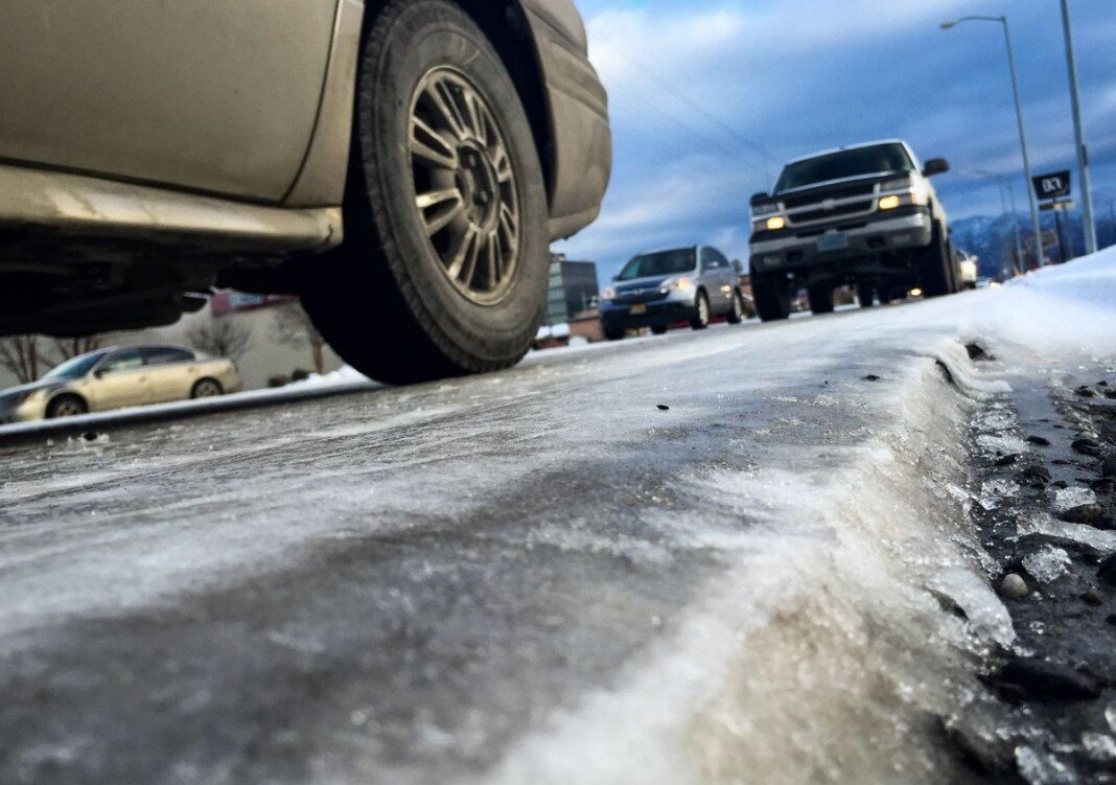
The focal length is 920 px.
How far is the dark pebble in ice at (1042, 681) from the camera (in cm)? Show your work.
Edges: (999, 668), (1098, 692)
True size ~ 7.1 cm
Size in the image = sqrt((1098 - 999)**2 + (692 - 668)**2) = 102 px
Depth = focal length * true size / size in the image = 920 * 7.1 / 102 = 64.0 cm
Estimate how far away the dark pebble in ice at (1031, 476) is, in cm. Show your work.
Edges: (1014, 476), (1051, 476)
True size ~ 5.0 cm
Size in the image = 1051 - 1014 = 37 px
Depth = focal length * true size / size in the image = 920 * 5.0 / 37 = 124.3 cm
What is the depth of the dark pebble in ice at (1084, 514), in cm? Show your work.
Edges: (1060, 518), (1104, 512)
True size ~ 5.2 cm
Size in the image = sqrt((1104 - 1060)**2 + (518 - 512)**2) = 44 px
Depth = focal length * true size / size in the image = 920 * 5.2 / 44 = 108.7 cm
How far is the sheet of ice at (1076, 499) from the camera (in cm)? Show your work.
Edges: (1051, 504), (1094, 492)
True size ~ 5.7 cm
Size in the image = sqrt((1094 - 1051)**2 + (504 - 492)**2) = 45 px
Depth = focal length * true size / size in the image = 920 * 5.7 / 45 = 116.5 cm
